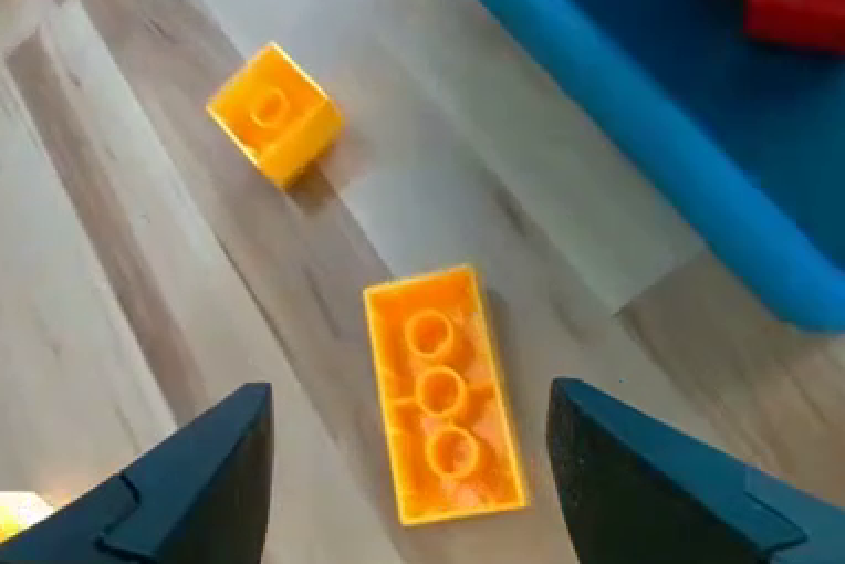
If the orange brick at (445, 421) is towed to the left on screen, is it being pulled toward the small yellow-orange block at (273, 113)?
yes
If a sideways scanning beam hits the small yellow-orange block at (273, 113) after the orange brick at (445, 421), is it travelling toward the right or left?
left
